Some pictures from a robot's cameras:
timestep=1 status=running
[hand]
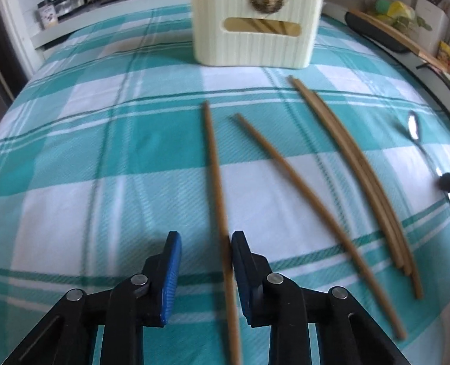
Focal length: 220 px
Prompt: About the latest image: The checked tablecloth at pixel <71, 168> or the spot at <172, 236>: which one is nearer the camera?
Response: When the checked tablecloth at pixel <71, 168> and the spot at <172, 236> are compared by distance to the camera, the closer is the spot at <172, 236>.

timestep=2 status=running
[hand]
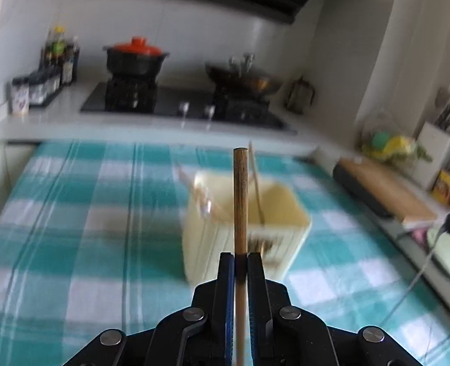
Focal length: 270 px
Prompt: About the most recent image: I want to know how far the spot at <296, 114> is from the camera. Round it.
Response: Along the camera's viewing axis, the spot at <296, 114> is 51 inches out.

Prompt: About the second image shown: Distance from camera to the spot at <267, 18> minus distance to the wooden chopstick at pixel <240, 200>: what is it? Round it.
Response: The depth of the spot at <267, 18> minus the depth of the wooden chopstick at pixel <240, 200> comes out to 39 inches.

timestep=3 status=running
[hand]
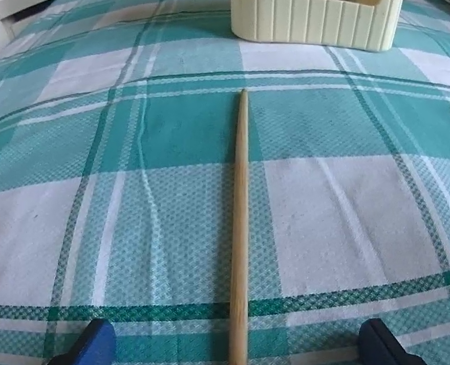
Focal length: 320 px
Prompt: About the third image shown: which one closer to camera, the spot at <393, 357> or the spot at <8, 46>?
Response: From the camera's viewpoint, the closer of the spot at <393, 357> and the spot at <8, 46> is the spot at <393, 357>.

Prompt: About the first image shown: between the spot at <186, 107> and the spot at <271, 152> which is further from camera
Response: Of the pair the spot at <186, 107> and the spot at <271, 152>, the one farther out is the spot at <186, 107>.

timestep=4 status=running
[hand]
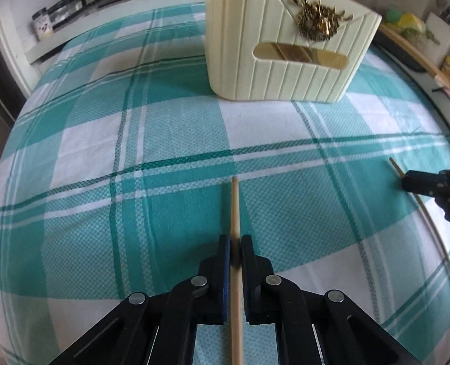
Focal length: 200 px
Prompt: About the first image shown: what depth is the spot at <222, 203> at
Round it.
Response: The distance between the lens and the spot at <222, 203> is 6 inches.

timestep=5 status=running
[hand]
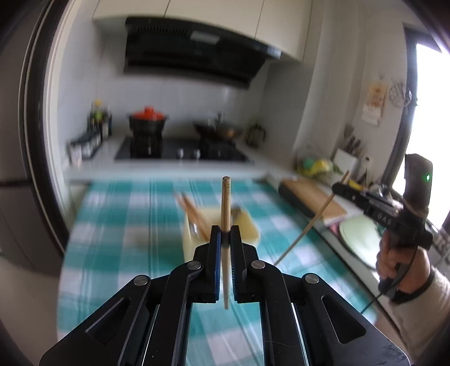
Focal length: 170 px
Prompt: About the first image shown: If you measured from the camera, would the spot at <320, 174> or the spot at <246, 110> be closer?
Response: For the spot at <320, 174> versus the spot at <246, 110>, closer to the camera is the spot at <320, 174>.

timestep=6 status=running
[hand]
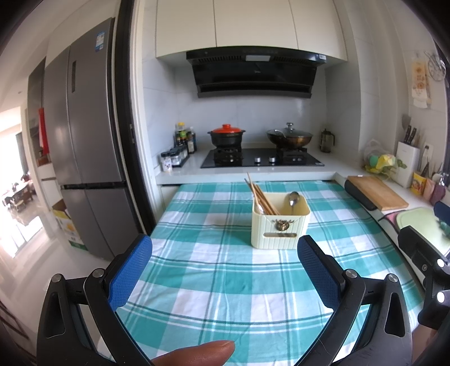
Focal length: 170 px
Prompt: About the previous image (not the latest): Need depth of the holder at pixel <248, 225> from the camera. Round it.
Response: In camera coordinates, the holder at pixel <248, 225> has a depth of 17 inches.

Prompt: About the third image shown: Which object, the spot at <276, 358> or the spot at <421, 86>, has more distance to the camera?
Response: Between the spot at <276, 358> and the spot at <421, 86>, the object deeper in the scene is the spot at <421, 86>.

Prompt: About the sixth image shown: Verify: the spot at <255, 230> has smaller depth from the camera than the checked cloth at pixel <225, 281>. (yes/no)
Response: No.

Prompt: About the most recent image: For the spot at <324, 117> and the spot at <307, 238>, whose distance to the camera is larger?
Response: Checking the spot at <324, 117> against the spot at <307, 238>, the farther from the camera turns out to be the spot at <324, 117>.

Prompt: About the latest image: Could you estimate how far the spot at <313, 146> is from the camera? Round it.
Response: In camera coordinates, the spot at <313, 146> has a depth of 53 inches.

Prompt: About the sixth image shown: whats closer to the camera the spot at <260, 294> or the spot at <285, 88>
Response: Of the spot at <260, 294> and the spot at <285, 88>, the shallower in depth is the spot at <260, 294>.

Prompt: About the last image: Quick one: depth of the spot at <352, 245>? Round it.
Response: Measured from the camera, the spot at <352, 245> is 17 inches away.

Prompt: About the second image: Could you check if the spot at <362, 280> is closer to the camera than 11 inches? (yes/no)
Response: No.

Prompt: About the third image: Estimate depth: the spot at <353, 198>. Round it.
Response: From the lens, the spot at <353, 198> is about 6 inches away.

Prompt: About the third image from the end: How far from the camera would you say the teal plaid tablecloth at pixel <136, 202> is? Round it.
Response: The z-distance from the camera to the teal plaid tablecloth at pixel <136, 202> is 5 inches.

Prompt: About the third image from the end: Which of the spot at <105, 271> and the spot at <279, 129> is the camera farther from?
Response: Between the spot at <105, 271> and the spot at <279, 129>, the one lying at greater depth is the spot at <279, 129>.

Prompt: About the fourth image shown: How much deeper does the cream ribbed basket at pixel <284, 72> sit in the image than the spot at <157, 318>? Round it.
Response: Behind the spot at <157, 318>, at a greater camera distance, sits the cream ribbed basket at pixel <284, 72>, by 4 inches.

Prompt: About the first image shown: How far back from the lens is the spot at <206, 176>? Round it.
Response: The camera is separated from the spot at <206, 176> by 6 inches.

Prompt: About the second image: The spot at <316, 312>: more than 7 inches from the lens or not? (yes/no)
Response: Yes.

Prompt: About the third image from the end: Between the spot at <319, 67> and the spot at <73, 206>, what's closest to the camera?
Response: For the spot at <319, 67> versus the spot at <73, 206>, closer to the camera is the spot at <73, 206>.

